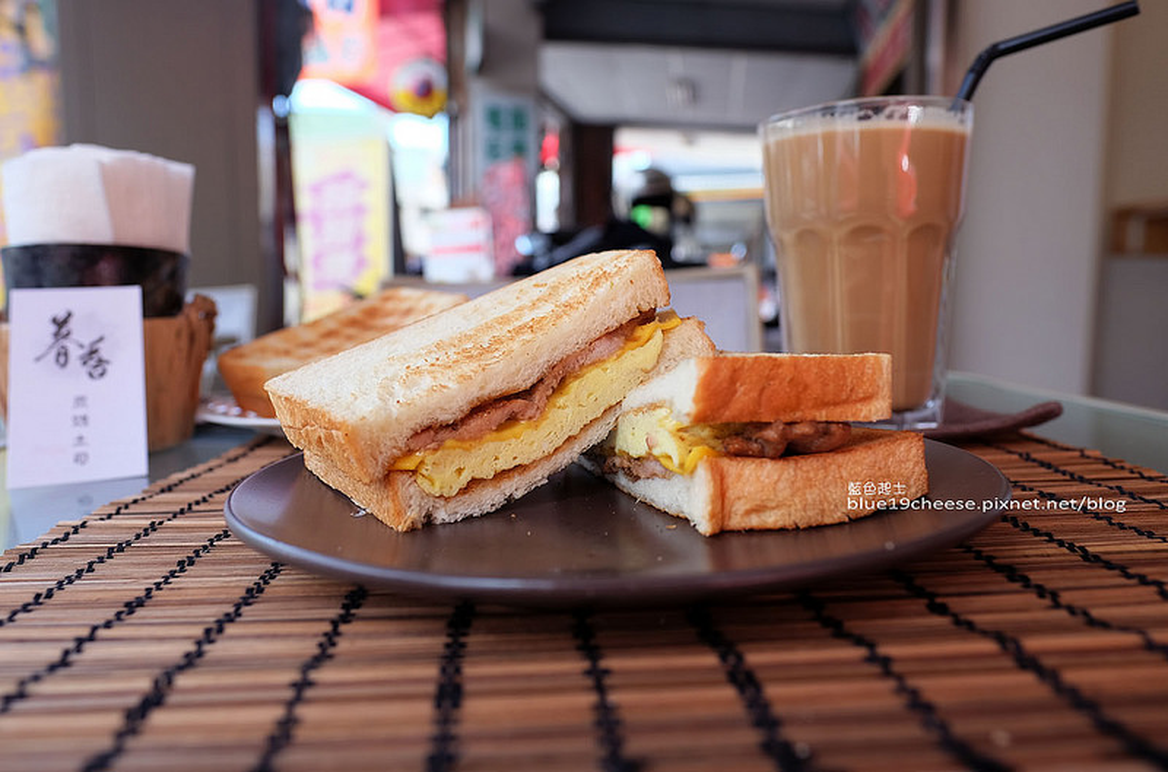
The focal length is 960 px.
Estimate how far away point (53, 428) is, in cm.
34.1
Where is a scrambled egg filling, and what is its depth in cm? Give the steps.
Pixel: (546, 426)
Edge pixels: (424, 488), (678, 321)
Span in the image = √((678 − 424)² + (488 − 321)²) = 304 px
Real span ≈ 9.3 cm
Depth = focal length × real span / span in the image = 960 × 9.3 / 304 = 29.4 cm
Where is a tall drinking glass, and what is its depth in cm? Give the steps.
Pixel: (869, 234)
Edge pixels: (857, 99), (892, 423)
Span in the image = √((892 − 857)² + (423 − 99)²) = 326 px
Real span ≈ 13.9 cm
Depth = focal length × real span / span in the image = 960 × 13.9 / 326 = 40.9 cm
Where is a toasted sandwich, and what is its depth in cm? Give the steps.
Pixel: (485, 391)
Edge pixels: (305, 461), (695, 321)
Span in the image = √((695 − 305)² + (461 − 321)²) = 414 px
Real span ≈ 12.6 cm
Depth = focal length × real span / span in the image = 960 × 12.6 / 414 = 29.2 cm
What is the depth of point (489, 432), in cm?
28.1
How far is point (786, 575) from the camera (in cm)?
19.0
